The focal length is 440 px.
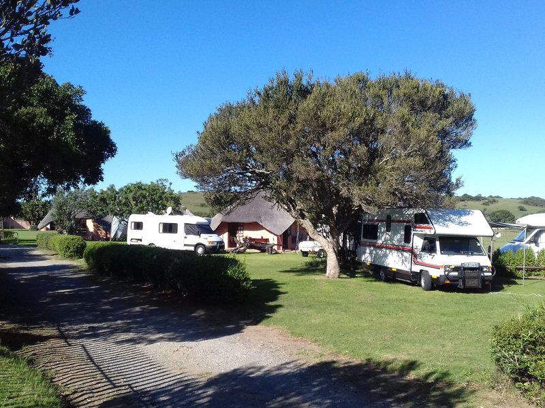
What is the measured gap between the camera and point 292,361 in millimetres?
6961

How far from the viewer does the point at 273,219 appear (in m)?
34.6

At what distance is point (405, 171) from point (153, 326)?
896 centimetres

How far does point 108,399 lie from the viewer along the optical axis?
5.18m

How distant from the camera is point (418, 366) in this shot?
6.51 meters

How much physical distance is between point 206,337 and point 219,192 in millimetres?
9736

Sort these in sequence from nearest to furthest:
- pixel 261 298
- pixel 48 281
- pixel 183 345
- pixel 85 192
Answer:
pixel 183 345
pixel 261 298
pixel 48 281
pixel 85 192

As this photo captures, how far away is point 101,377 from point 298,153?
10.1 metres

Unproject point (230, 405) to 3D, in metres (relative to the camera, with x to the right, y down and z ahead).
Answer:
(-0.49, 2.36, 5.10)

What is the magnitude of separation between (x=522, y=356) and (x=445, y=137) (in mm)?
15427

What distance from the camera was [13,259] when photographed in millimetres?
25125

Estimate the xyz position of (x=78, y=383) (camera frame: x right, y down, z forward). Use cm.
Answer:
(-248, 230, 560)

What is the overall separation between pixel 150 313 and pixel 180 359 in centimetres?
394

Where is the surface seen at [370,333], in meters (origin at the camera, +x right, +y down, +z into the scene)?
(1.94, 2.57, 8.66)

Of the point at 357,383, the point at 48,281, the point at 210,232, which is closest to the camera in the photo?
the point at 357,383

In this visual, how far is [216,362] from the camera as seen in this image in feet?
22.3

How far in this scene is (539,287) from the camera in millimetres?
15648

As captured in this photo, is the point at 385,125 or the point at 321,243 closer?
the point at 385,125

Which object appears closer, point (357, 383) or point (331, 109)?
point (357, 383)

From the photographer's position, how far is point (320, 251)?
26.8 metres

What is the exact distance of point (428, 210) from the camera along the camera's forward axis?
1572 centimetres

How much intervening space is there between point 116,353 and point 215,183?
10.5m

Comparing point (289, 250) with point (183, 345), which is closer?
point (183, 345)
